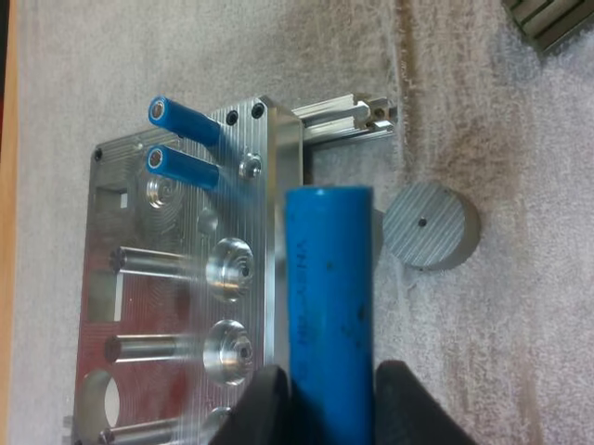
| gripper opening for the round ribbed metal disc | 5.3 cm |
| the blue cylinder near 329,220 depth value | 9.2 cm |
